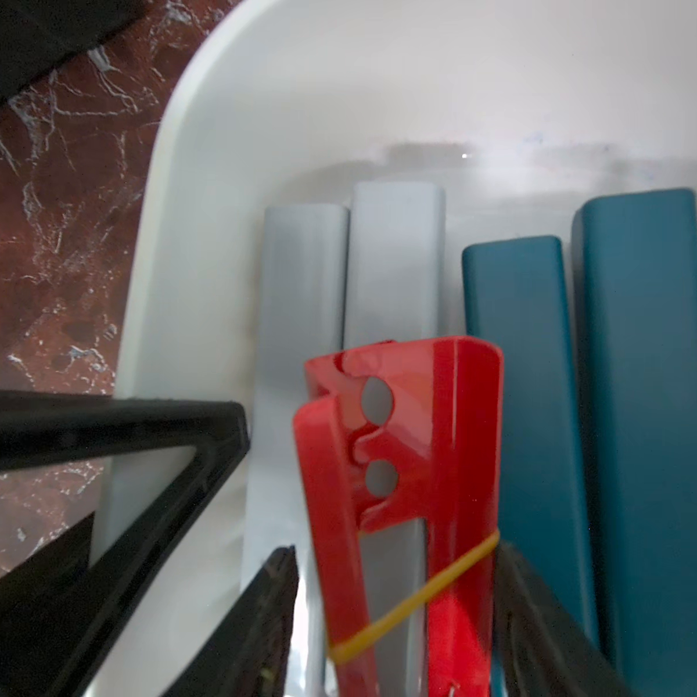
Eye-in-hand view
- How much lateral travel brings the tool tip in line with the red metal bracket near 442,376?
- About 1.1 centimeters to the right.
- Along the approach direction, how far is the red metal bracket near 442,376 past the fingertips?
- The red metal bracket near 442,376 is 1.8 centimeters ahead.
